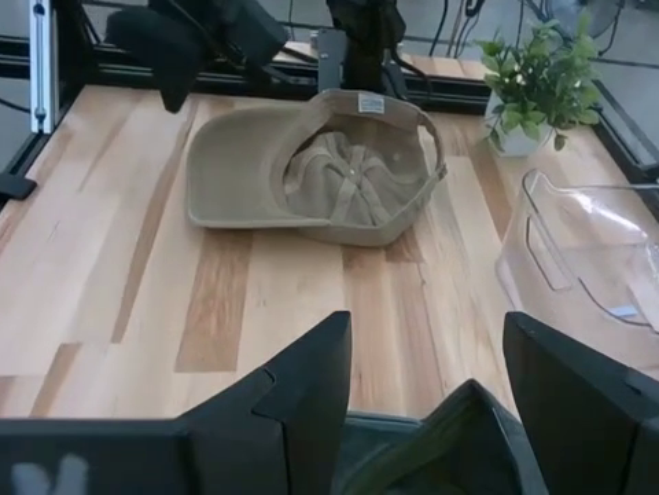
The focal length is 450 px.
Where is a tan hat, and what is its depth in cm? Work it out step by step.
Position in the image: (316, 167)
Opposite edges: (189, 147), (440, 178)
Span in pixels = sqrt((440 - 189)**2 + (178 - 147)**2) = 253 px
Real span ~ 26.5 cm
Depth = focal length * real span / span in pixels = 450 * 26.5 / 253 = 47.1 cm
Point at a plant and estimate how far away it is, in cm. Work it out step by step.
Position in the image: (541, 76)
Opposite edges: (493, 90), (593, 79)
Span in pixels = sqrt((593 - 493)**2 + (90 - 79)**2) = 101 px
Real span ~ 11.8 cm
Depth = focal length * real span / span in pixels = 450 * 11.8 / 101 = 52.6 cm
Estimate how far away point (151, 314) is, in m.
0.37
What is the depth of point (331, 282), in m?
0.42
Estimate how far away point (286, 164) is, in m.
0.50
